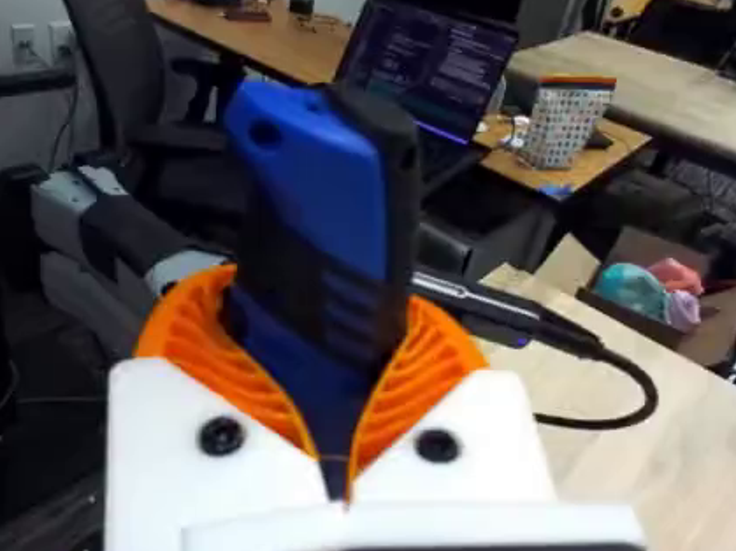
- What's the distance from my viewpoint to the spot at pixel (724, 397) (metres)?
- 0.732 m from the camera.
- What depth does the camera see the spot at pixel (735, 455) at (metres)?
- 0.659 m.
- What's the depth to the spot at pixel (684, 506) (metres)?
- That's 0.594 m.
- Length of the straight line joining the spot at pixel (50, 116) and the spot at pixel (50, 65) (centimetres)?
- About 16.2 cm apart.
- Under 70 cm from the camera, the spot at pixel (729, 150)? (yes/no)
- No.
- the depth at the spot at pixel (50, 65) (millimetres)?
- Looks like 1971 mm.
